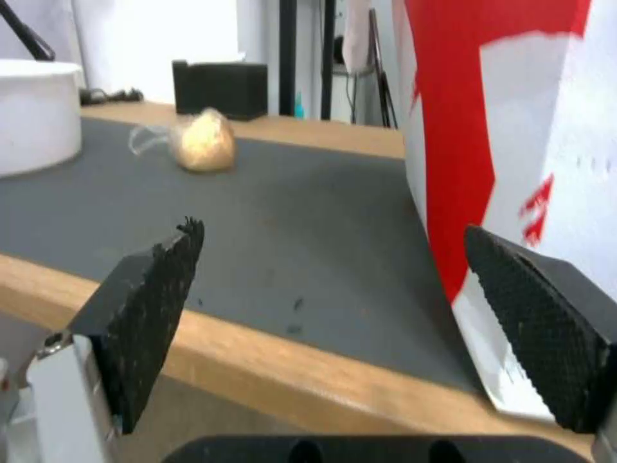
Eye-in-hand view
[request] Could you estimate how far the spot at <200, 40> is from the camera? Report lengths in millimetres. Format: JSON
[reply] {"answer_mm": 849}
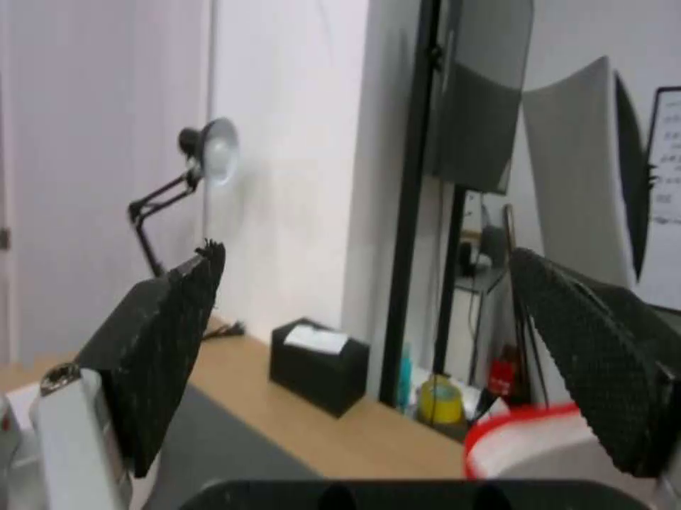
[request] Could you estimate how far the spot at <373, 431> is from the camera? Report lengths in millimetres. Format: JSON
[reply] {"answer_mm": 702}
